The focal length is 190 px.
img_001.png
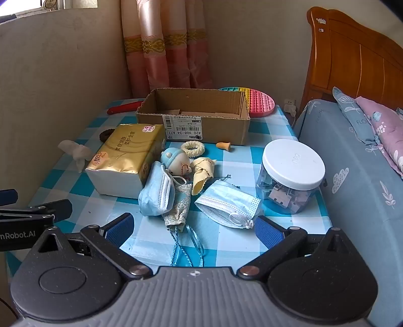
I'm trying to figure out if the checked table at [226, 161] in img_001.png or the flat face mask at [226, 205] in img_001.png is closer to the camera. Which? flat face mask
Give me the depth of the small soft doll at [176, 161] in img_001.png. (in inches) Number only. 11.4
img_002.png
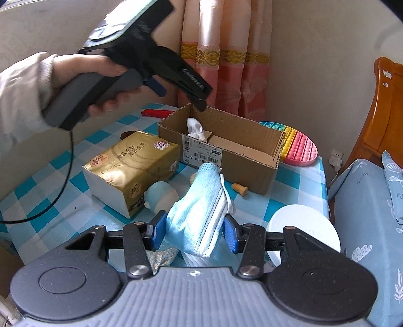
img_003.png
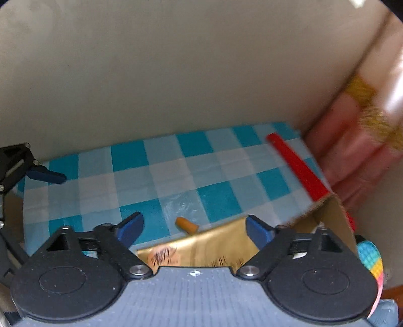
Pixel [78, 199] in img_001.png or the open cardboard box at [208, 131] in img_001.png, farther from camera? open cardboard box at [208, 131] in img_001.png
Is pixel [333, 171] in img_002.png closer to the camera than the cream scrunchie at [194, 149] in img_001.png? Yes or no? No.
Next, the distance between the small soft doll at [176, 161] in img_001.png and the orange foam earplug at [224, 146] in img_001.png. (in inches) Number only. 4.6
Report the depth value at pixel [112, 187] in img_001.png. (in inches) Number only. 10.7
